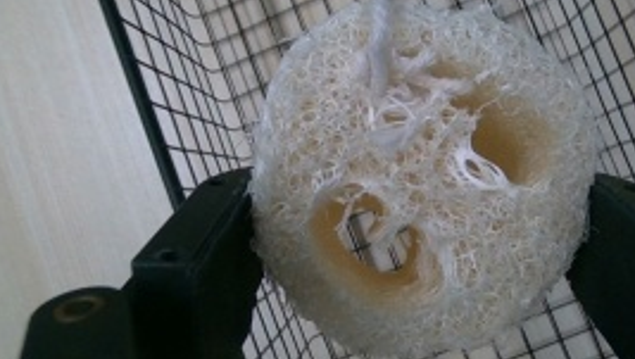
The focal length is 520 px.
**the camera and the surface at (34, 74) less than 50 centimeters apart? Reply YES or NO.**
YES

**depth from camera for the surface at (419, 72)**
Around 8.2 centimeters

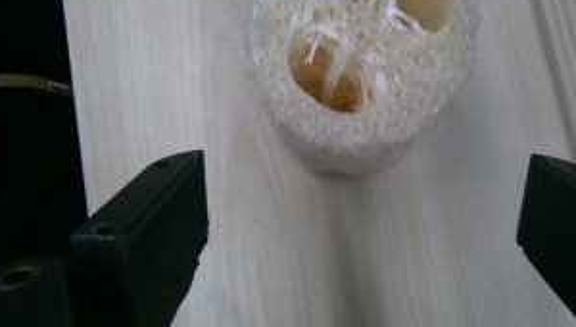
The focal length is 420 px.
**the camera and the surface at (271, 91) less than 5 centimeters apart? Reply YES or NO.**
NO

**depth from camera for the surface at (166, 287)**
Around 7.9 centimeters

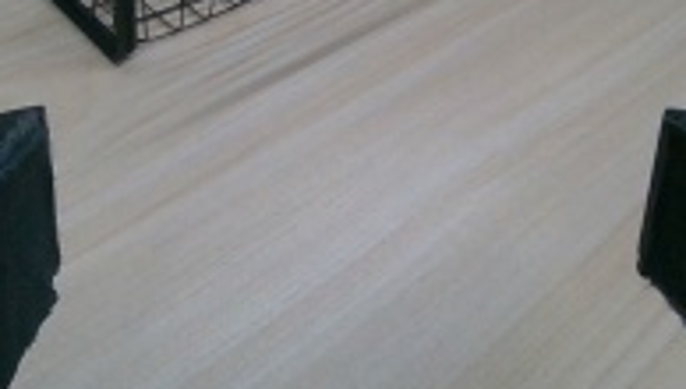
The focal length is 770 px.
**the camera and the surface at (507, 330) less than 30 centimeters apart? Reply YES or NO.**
YES

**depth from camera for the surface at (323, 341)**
Around 19.3 centimeters

